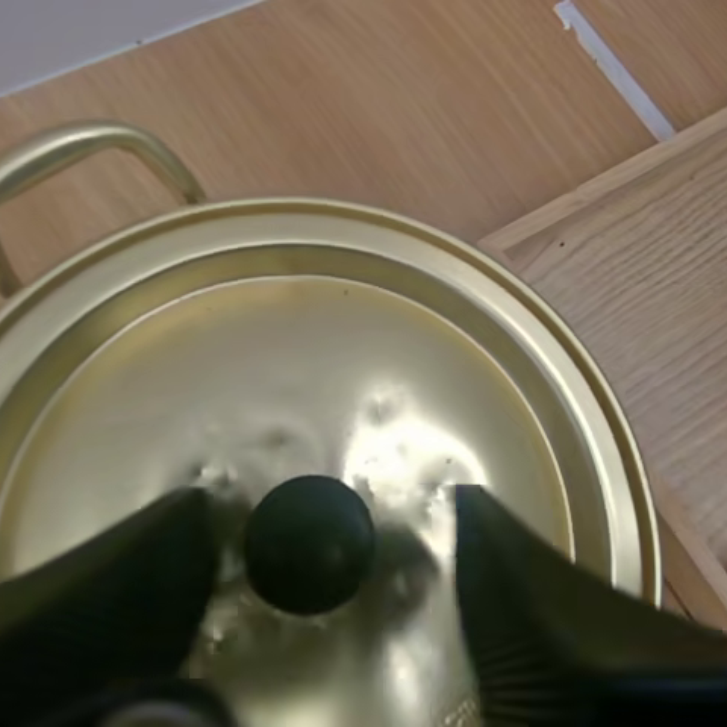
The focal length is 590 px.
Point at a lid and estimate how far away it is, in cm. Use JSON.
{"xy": [234, 349], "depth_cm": 14.3}
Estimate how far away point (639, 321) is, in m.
0.236
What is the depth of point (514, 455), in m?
0.146
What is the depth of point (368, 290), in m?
0.155
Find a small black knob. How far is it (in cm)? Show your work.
Pixel: (311, 536)
Edges: (309, 476), (309, 614)
Apparent size = 614 − 476 = 138 px
True size ≈ 2.5 cm
Distance from the camera = focal length × true size ÷ apparent size = 590 × 2.5 ÷ 138 = 10.7 cm
